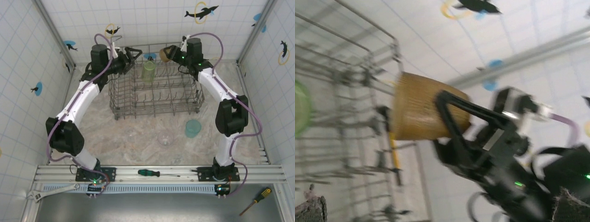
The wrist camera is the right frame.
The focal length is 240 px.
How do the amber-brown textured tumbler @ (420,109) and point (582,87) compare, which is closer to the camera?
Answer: amber-brown textured tumbler @ (420,109)
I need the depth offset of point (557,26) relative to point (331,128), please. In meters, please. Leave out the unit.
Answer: 0.168
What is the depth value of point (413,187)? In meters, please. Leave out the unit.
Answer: 0.693
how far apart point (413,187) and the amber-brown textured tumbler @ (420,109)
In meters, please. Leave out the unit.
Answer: 0.512
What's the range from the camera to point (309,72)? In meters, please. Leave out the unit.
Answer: 0.481
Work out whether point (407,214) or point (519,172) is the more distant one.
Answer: point (407,214)
